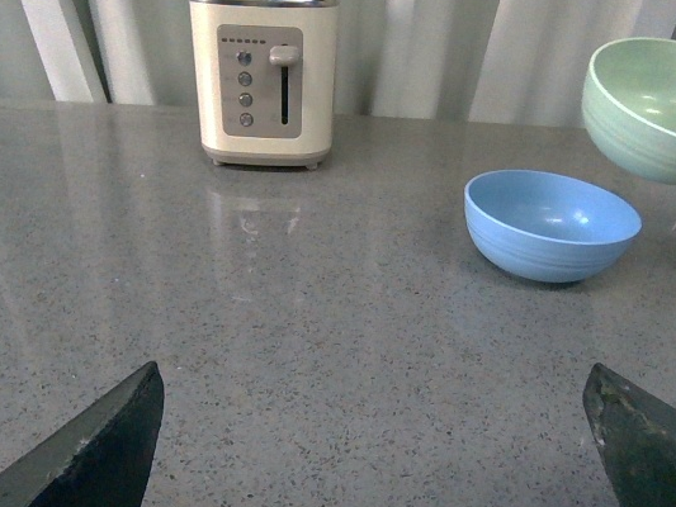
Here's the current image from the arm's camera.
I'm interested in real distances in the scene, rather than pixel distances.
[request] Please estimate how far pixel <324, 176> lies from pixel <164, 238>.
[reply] roughly 21.5 centimeters
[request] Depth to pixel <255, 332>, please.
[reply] roughly 33.8 centimeters
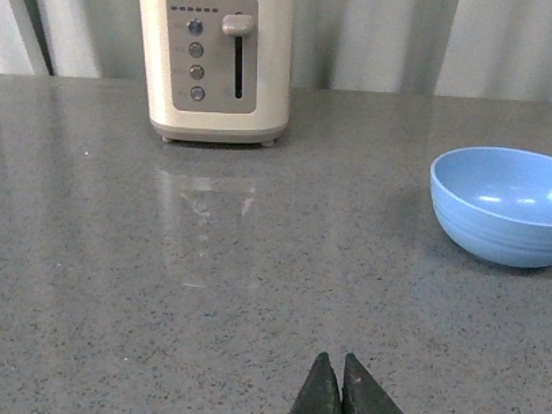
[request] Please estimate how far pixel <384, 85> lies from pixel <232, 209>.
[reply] roughly 43.4 centimeters
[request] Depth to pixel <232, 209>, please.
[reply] roughly 47.5 centimeters
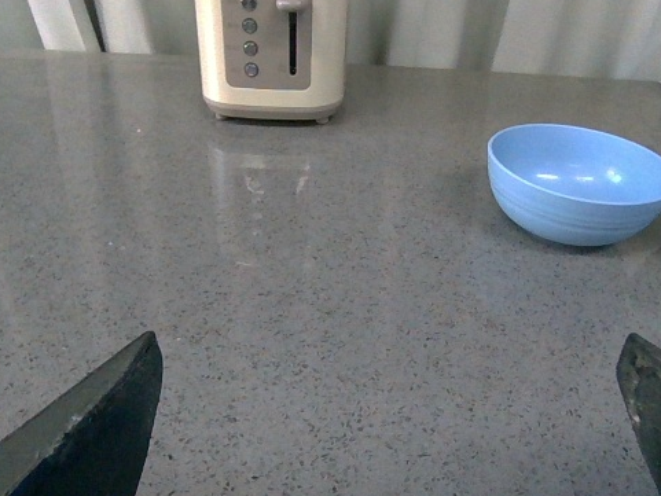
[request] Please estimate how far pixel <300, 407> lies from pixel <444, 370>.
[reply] roughly 8.2 centimeters
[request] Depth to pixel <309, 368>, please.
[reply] roughly 29.6 centimeters
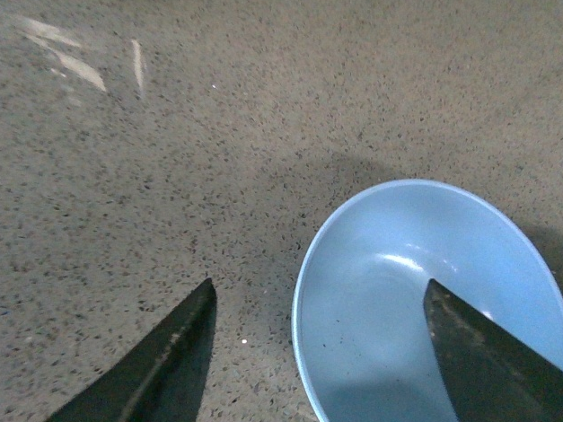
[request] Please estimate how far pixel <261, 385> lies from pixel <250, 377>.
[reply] roughly 0.7 centimeters
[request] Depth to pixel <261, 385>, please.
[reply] roughly 17.9 centimeters
